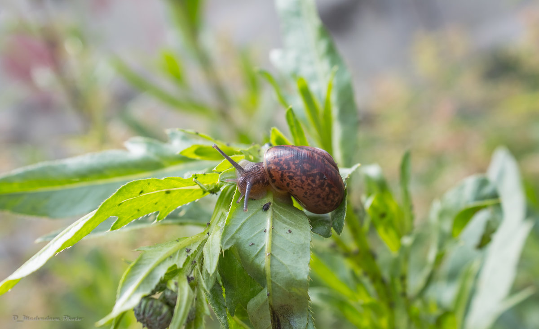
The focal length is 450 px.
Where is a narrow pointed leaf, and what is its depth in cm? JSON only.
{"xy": [274, 255], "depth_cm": 11.0}
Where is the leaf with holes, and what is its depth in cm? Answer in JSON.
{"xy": [150, 272], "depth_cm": 10.6}
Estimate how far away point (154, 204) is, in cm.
12.5
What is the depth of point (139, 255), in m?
0.108
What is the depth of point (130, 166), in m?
0.163
